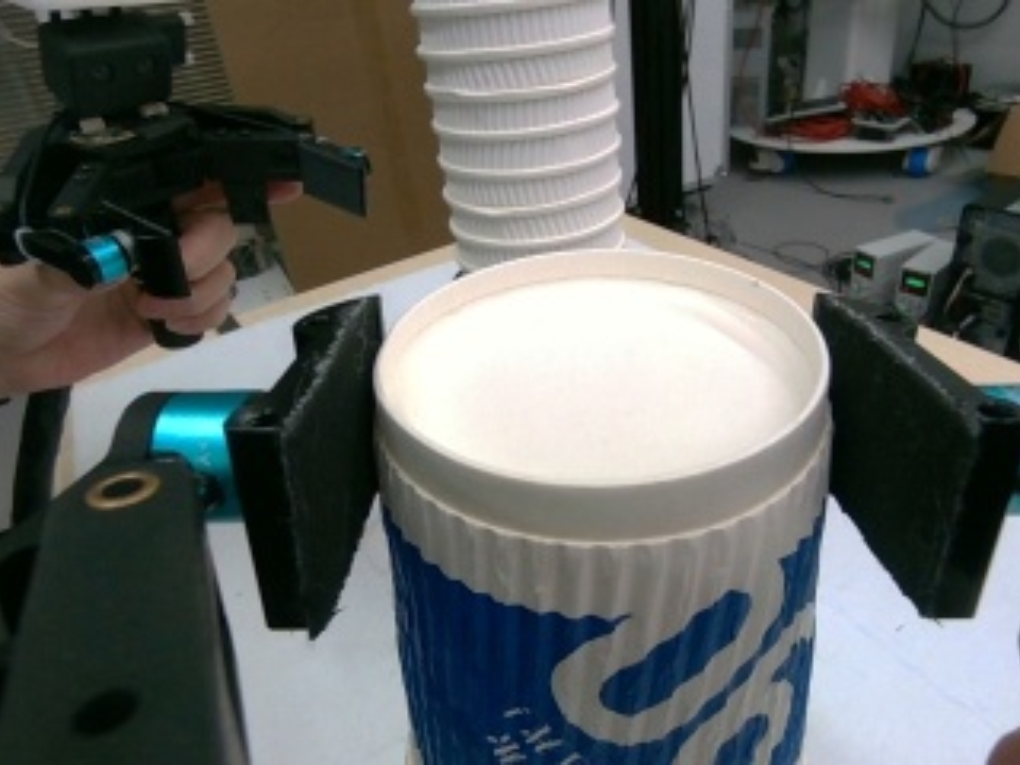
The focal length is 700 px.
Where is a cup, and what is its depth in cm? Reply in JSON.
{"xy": [600, 527], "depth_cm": 7.3}
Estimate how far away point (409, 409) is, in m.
0.088
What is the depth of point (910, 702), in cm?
26.6
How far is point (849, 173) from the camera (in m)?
2.782
